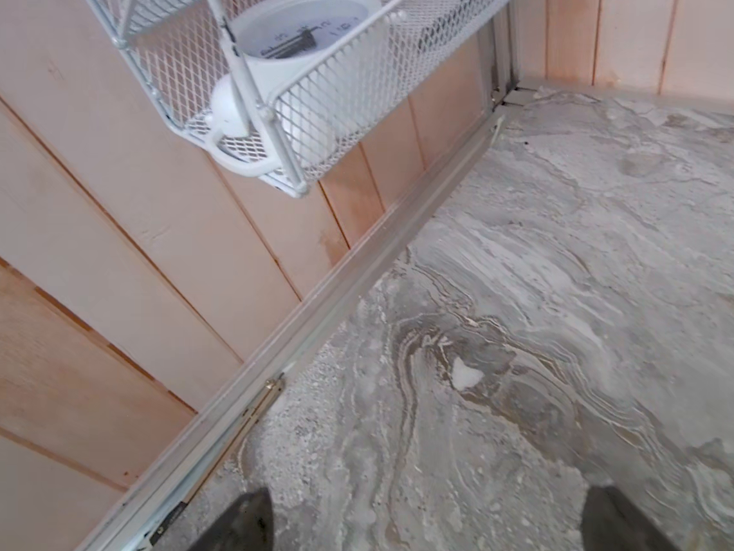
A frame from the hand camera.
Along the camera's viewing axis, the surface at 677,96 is 0.37 m out.
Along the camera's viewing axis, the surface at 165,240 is 0.31 m out.
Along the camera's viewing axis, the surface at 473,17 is 0.25 m out.
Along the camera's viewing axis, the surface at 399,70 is 0.22 m out.
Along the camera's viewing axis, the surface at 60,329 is 0.28 m out.
